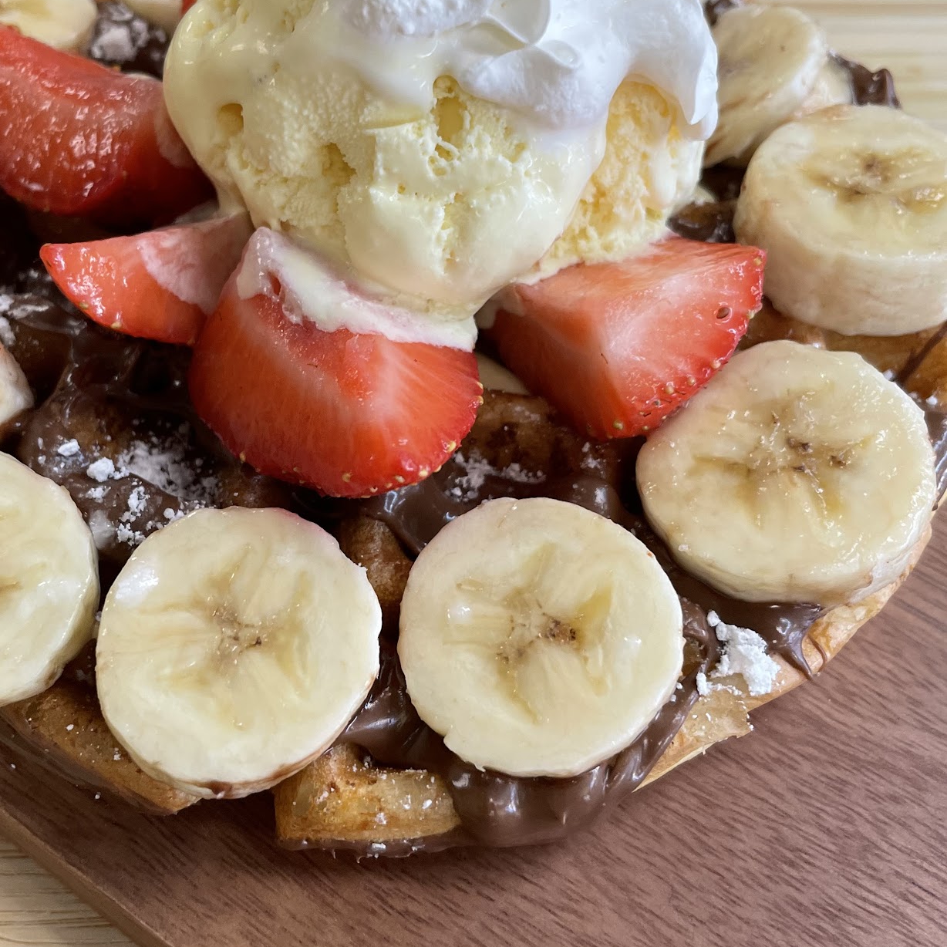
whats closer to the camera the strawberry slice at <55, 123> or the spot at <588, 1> the spot at <588, 1>
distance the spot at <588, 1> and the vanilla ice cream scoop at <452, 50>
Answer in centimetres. 1.7cm
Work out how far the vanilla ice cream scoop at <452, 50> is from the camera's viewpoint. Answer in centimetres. 19.4cm
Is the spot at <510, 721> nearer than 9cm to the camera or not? no
